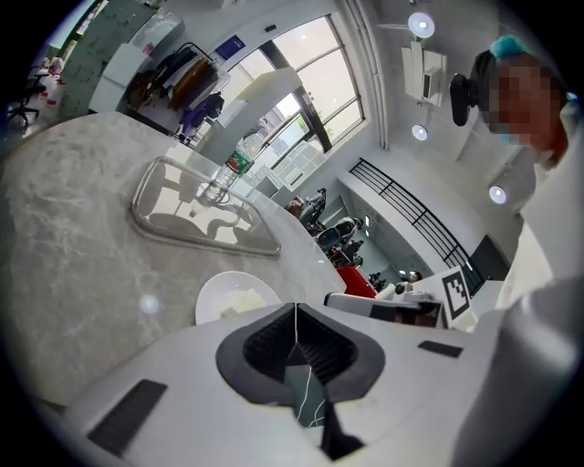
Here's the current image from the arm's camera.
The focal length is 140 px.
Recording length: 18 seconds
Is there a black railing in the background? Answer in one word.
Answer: Yes
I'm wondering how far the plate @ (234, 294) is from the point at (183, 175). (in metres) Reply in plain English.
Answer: Approximately 0.32 m.
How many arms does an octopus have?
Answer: Eight
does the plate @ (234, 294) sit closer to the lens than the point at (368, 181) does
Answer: yes
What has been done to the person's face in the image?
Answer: It is pixelated
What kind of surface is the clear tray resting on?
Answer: A grey marbled tabletop
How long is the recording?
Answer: 18 seconds
